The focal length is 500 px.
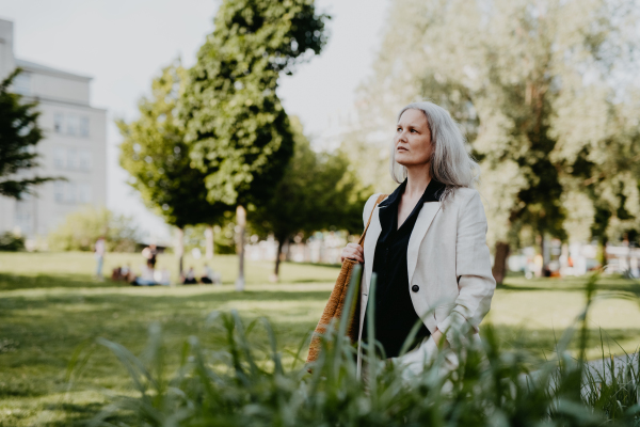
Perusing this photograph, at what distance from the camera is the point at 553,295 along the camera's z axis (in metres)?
19.1

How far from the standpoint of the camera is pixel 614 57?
58.0ft

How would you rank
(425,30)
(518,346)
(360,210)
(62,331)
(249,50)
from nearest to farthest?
(518,346) < (62,331) < (249,50) < (425,30) < (360,210)

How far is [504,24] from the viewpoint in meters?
17.7

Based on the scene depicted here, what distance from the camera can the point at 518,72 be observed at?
1808 cm

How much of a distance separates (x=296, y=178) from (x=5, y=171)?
14915mm

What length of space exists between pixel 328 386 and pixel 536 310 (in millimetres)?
13580

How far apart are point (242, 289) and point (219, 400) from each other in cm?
1657

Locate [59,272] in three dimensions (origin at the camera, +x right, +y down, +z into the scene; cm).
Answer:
(-1075, 244, 2050)

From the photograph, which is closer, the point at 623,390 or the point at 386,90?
the point at 623,390

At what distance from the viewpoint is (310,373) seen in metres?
1.62

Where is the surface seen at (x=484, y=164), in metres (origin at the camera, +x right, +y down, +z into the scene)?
(6.00, -1.77, 18.09)

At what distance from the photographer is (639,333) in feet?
30.5

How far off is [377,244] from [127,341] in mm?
6406

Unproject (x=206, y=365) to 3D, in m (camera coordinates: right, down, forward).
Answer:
(-0.30, 0.40, 1.31)

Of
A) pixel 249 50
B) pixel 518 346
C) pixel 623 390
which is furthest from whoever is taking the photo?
pixel 249 50

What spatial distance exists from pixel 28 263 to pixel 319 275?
14366 millimetres

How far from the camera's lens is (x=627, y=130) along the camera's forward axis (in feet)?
55.9

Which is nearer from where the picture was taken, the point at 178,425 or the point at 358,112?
the point at 178,425

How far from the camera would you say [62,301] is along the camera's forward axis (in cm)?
1247

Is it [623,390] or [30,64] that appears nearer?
[623,390]

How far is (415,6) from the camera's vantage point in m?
20.4

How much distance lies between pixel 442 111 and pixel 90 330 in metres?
8.14
